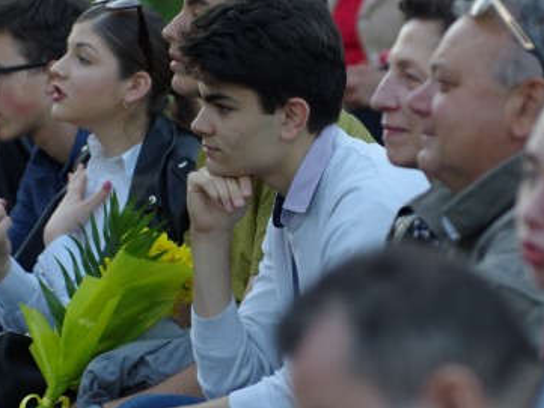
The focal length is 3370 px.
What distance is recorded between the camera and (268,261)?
357 inches

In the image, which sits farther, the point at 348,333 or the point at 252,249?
the point at 252,249

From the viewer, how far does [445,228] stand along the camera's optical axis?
7228mm

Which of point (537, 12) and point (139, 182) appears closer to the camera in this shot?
point (537, 12)

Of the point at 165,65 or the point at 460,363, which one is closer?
the point at 460,363

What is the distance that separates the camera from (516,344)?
175 inches

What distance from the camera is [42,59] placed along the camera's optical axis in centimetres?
1188

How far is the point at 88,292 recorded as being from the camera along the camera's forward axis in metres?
9.39

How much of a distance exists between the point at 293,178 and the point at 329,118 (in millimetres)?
235

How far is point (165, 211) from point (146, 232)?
2.83 ft

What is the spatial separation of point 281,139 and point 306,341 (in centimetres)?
435

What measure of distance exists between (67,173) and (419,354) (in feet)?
24.4

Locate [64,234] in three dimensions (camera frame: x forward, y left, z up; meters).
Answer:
(10.48, 0.65, -0.09)

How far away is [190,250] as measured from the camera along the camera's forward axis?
9.64 m

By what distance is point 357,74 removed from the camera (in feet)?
42.0

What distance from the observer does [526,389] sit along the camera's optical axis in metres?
4.48

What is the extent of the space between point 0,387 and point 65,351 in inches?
26.6

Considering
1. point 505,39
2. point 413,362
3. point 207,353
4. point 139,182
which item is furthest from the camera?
point 139,182

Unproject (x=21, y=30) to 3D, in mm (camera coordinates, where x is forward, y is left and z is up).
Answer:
(11883, 882, 611)

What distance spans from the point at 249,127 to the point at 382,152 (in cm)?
41

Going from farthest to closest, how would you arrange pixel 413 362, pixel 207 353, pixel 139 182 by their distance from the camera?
pixel 139 182 → pixel 207 353 → pixel 413 362

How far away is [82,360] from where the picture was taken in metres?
9.51

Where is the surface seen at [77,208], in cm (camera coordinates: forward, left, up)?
(1056, 61, -1)
